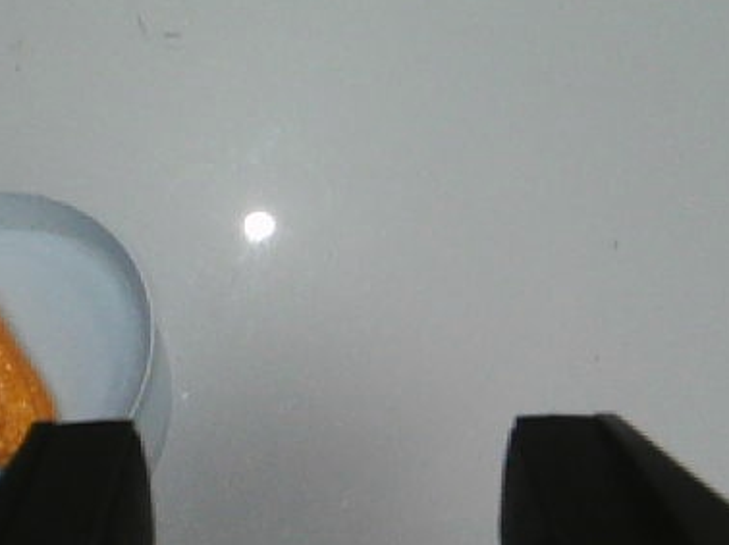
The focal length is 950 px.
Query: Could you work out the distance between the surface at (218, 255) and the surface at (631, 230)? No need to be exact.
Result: 8 inches
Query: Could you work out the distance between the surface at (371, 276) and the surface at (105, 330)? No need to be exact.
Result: 5 inches
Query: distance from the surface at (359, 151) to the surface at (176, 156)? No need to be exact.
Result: 4 inches
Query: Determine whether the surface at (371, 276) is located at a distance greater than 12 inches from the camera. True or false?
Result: true
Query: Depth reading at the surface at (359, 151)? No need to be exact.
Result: 20 inches
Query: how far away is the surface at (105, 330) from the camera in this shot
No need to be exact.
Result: 18 inches
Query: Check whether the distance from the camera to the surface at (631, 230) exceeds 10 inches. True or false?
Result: true
